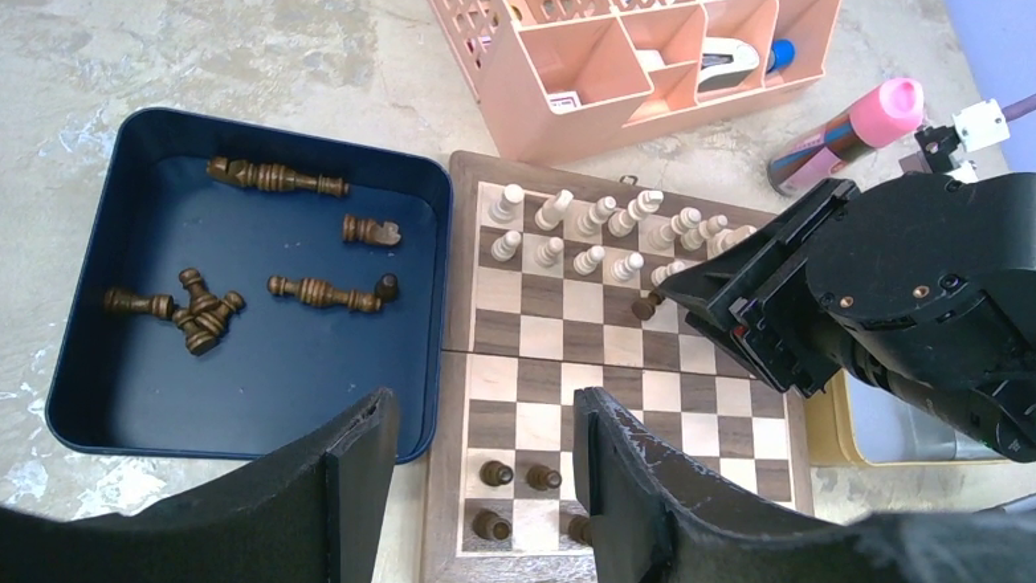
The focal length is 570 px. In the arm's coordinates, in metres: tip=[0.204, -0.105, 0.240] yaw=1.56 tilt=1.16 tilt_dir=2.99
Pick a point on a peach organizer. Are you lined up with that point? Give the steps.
Peach organizer: pixel (547, 36)
Where the gripper would land if lowered vertically: (393, 449)
Gap right in the picture ≈ 0.075 m
Gap up in the picture ≈ 0.267 m
Picture right, in the arm's axes = (cos(yaw), sin(yaw)) = (cos(1.56), sin(1.56)) = (0.011, 1.000)
Picture up, in the arm's axes = (-sin(yaw), cos(yaw)) = (-1.000, 0.011)
Move = gap right × picture right + gap up × picture up = 0.075 × (0.011, 1.000) + 0.267 × (-1.000, 0.011) = (-0.266, 0.078) m
Goal = tip + move = (0.204, -0.105) + (-0.266, 0.078) = (-0.062, -0.027) m
Distance to move = √((-0.266)² + 0.078²) = 0.277 m
Lined up (within 0.02 m)? 0.277 ≥ 0.02, so no
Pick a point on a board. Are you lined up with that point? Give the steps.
Board: pixel (547, 337)
Where the gripper would land if lowered vertically: (393, 449)
Gap right in the picture ≈ 0.094 m
Gap up in the picture ≈ 0.073 m
Picture right, in the arm's axes = (cos(yaw), sin(yaw)) = (cos(1.56), sin(1.56)) = (0.011, 1.000)
Picture up, in the arm's axes = (-sin(yaw), cos(yaw)) = (-1.000, 0.011)
Move = gap right × picture right + gap up × picture up = 0.094 × (0.011, 1.000) + 0.073 × (-1.000, 0.011) = (-0.072, 0.095) m
Goal = tip + move = (0.204, -0.105) + (-0.072, 0.095) = (0.132, -0.010) m
Distance to move = √((-0.072)² + 0.095²) = 0.119 m
Lined up (within 0.02 m)? 0.119 ≥ 0.02, so no
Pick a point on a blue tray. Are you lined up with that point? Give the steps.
Blue tray: pixel (145, 400)
Where the gripper would land if lowered vertically: (393, 449)
Gap right in the picture ≈ -0.140 m
Gap up in the picture ≈ 0.023 m
Picture right, in the arm's axes = (cos(yaw), sin(yaw)) = (cos(1.56), sin(1.56)) = (0.011, 1.000)
Picture up, in the arm's axes = (-sin(yaw), cos(yaw)) = (-1.000, 0.011)
Move = gap right × picture right + gap up × picture up = -0.140 × (0.011, 1.000) + 0.023 × (-1.000, 0.011) = (-0.025, -0.140) m
Goal = tip + move = (0.204, -0.105) + (-0.025, -0.140) = (0.179, -0.245) m
Distance to move = √((-0.025)² + (-0.140)²) = 0.142 m
Lined up (within 0.02 m)? 0.142 ≥ 0.02, so no
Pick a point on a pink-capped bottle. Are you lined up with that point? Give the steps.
Pink-capped bottle: pixel (882, 115)
Where the gripper would land if lowered vertically: (393, 449)
Gap right in the picture ≈ 0.324 m
Gap up in the picture ≈ 0.237 m
Picture right, in the arm's axes = (cos(yaw), sin(yaw)) = (cos(1.56), sin(1.56)) = (0.011, 1.000)
Picture up, in the arm's axes = (-sin(yaw), cos(yaw)) = (-1.000, 0.011)
Move = gap right × picture right + gap up × picture up = 0.324 × (0.011, 1.000) + 0.237 × (-1.000, 0.011) = (-0.233, 0.327) m
Goal = tip + move = (0.204, -0.105) + (-0.233, 0.327) = (-0.029, 0.222) m
Distance to move = √((-0.233)² + 0.327²) = 0.402 m
Lined up (within 0.02 m)? 0.402 ≥ 0.02, so no
